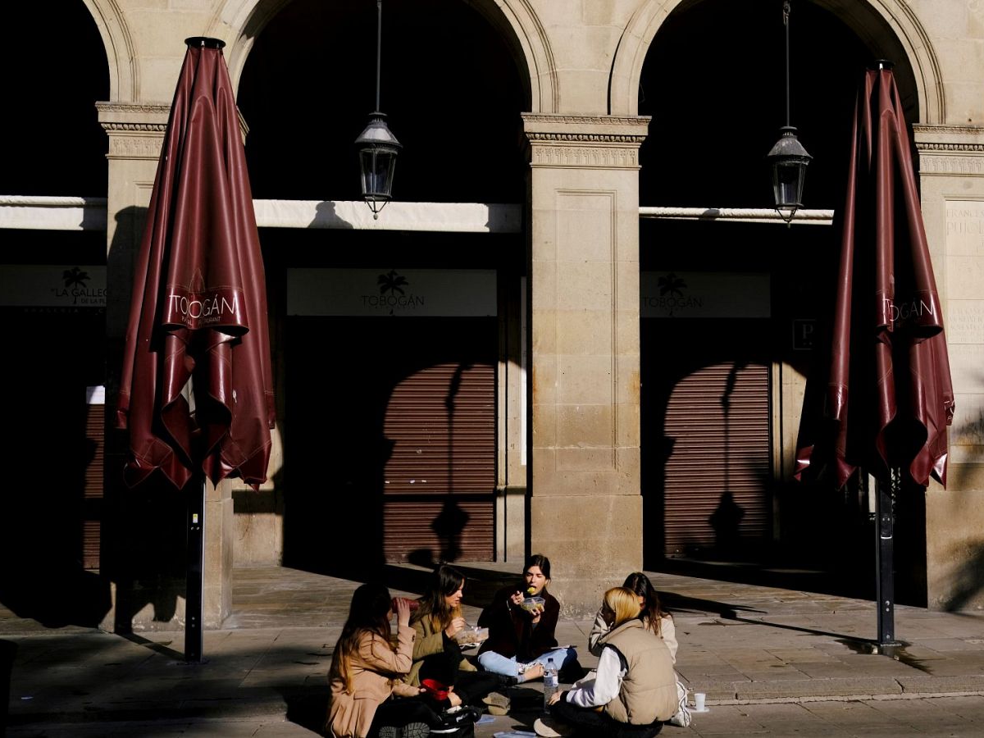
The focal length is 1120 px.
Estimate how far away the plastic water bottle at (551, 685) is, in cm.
784.8
